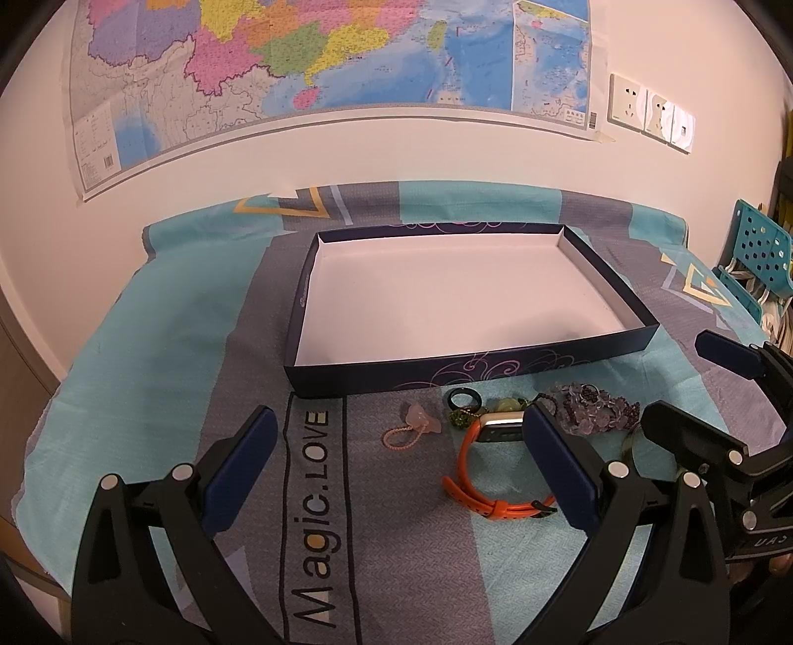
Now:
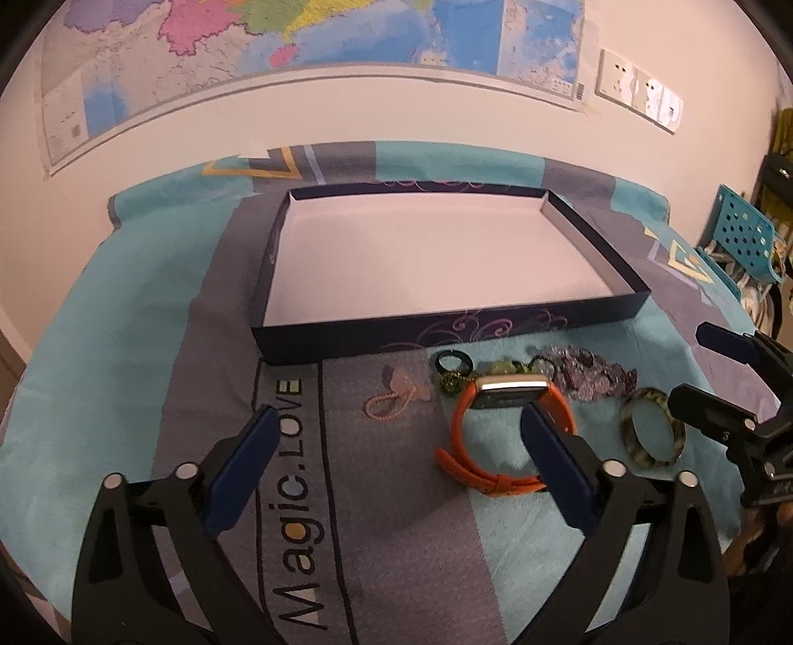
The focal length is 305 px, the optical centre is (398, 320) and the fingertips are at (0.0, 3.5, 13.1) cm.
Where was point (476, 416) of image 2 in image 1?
[482, 448]
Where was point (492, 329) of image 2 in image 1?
[501, 369]
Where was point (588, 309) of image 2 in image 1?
[596, 345]
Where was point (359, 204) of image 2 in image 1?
[383, 246]
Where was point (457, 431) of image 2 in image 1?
[462, 461]
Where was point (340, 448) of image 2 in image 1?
[359, 473]
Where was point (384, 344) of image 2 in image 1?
[401, 383]
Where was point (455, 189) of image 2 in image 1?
[474, 229]
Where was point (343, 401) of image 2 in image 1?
[364, 432]
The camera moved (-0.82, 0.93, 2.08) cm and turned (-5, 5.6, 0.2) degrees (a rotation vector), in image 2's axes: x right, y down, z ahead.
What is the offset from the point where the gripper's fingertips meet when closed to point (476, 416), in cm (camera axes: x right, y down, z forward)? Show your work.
Match in image 1: (482, 448)
Lens distortion: too large to triangulate
Depth by eye ≈ 15.3 cm
Right of the camera ≈ 4.2 cm
Down from the camera ≈ 5.1 cm
From the fingertips = (right, down, depth) - fingertips = (4.2, 5.1, 15.3) - (0.0, 3.5, 13.1) = (4.2, 1.6, 2.2) cm
Between the fingers? no
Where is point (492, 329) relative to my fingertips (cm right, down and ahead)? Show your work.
Match in image 1: (501, 369)
Lens distortion: too large to triangulate
Depth by eye ≈ 18.0 cm
Right of the camera ≈ 5.7 cm
Down from the camera ≈ 0.6 cm
From the fingertips = (right, down, depth) - fingertips = (5.7, 0.6, 18.0) - (0.0, 3.5, 13.1) = (5.7, -2.9, 4.9) cm
Between the fingers? no
